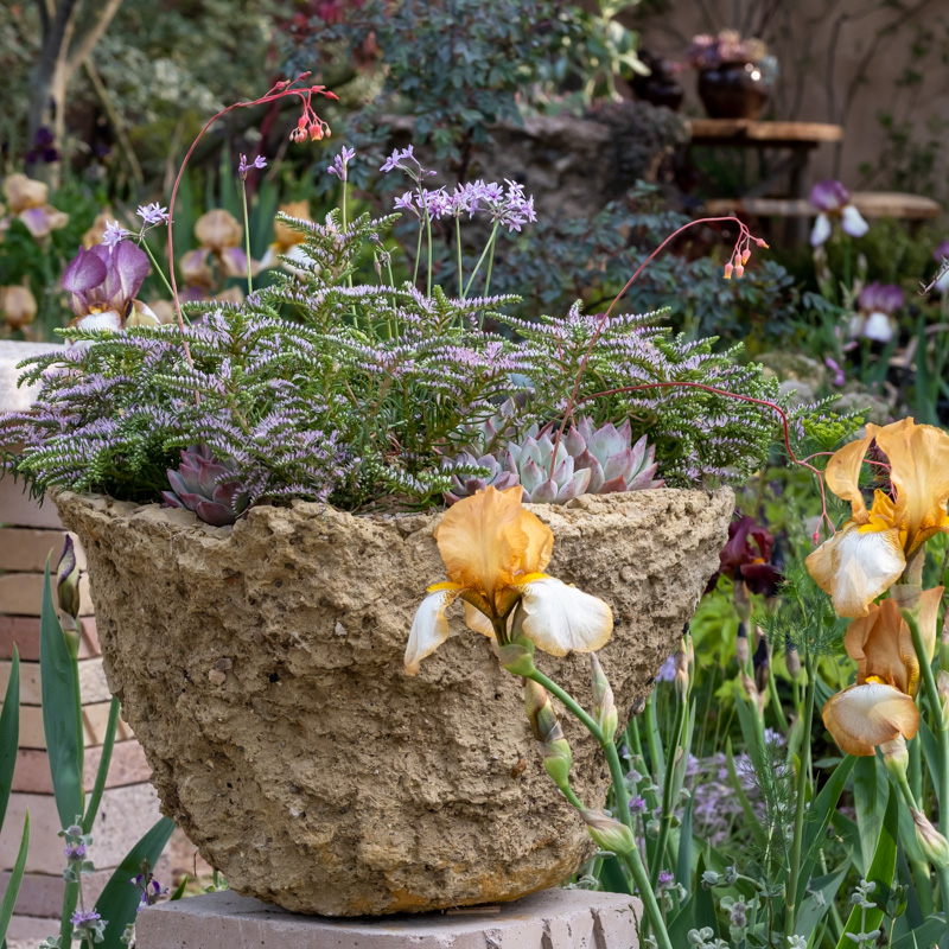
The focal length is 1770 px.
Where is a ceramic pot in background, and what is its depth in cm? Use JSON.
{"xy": [733, 90], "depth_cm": 470.4}
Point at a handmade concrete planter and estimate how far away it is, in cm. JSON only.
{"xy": [345, 708], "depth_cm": 118.7}
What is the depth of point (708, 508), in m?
1.283
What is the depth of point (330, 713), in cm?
119.0
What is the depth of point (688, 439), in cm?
131.3
